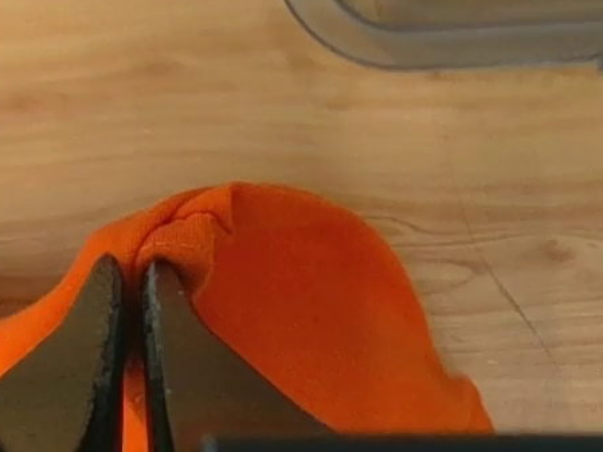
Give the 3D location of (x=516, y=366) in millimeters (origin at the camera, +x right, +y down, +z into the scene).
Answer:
(76, 51, 337)

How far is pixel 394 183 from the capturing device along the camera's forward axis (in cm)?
34.6

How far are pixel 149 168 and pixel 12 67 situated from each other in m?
0.078

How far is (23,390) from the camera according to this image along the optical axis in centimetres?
8.6

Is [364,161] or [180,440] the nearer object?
[180,440]

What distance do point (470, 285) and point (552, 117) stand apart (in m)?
0.070

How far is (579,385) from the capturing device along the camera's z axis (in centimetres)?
33.5

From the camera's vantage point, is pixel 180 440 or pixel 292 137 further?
pixel 292 137

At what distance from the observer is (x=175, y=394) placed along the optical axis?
0.289 ft

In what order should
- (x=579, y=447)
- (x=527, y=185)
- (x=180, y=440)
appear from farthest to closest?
(x=527, y=185) → (x=180, y=440) → (x=579, y=447)

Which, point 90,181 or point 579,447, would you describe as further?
point 90,181

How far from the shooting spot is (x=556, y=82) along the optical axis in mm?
344

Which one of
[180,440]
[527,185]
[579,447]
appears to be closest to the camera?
[579,447]

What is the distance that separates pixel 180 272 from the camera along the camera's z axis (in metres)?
0.139

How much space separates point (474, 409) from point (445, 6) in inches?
6.03

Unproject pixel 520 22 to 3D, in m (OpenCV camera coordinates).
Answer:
(0.082, -0.079, 0.347)

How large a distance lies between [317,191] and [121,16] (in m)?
0.113

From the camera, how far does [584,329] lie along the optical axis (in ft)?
1.103

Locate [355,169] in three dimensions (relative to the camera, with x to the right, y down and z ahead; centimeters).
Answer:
(1.9, -2.2, 34.7)

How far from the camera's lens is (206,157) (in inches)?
13.89

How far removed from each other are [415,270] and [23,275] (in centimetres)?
16.0

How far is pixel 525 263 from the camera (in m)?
0.340

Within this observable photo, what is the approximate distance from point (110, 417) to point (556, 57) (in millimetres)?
298
